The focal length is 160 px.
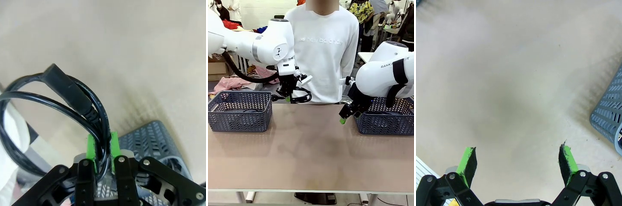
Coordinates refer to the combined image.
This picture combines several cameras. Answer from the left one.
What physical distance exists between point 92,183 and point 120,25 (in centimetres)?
25.8

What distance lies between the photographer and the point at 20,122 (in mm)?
375

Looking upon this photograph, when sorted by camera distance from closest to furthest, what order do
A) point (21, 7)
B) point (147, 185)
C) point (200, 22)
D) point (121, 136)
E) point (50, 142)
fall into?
point (147, 185) < point (200, 22) < point (21, 7) < point (121, 136) < point (50, 142)

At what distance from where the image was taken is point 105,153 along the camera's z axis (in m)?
0.146

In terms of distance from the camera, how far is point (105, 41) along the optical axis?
0.274 m

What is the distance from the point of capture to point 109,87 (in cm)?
31.5

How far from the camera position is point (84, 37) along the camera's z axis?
10.77 inches

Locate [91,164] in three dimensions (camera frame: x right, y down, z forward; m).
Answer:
(-0.008, 0.043, 0.104)

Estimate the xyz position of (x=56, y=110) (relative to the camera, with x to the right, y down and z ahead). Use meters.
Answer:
(-0.111, 0.018, 0.356)

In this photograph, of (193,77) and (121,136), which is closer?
(193,77)

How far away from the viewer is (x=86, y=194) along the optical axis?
7.7cm

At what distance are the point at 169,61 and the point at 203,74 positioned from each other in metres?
0.084

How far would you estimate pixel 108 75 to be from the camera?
304 mm

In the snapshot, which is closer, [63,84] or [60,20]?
[63,84]

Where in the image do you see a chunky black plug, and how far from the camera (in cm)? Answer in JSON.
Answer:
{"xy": [69, 91], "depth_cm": 11.6}

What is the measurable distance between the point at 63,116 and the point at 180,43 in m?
0.299

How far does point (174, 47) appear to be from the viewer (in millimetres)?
262

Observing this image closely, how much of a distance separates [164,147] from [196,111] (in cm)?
14.2
